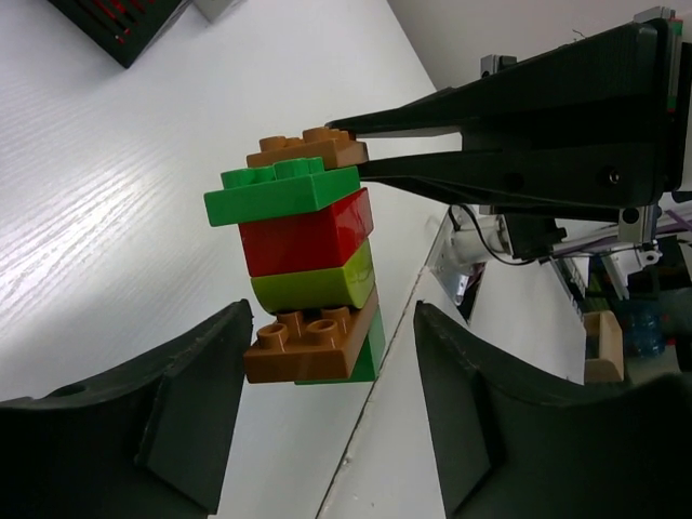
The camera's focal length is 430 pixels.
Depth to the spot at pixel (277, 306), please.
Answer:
14.0 cm.
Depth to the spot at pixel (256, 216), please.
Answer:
11.7 cm.
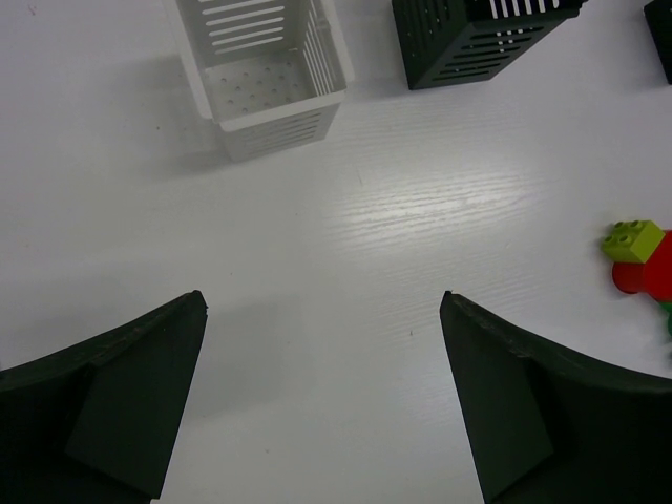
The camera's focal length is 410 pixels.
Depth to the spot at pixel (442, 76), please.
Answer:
31.2 cm.
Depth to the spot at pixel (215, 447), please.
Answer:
31.4 cm.
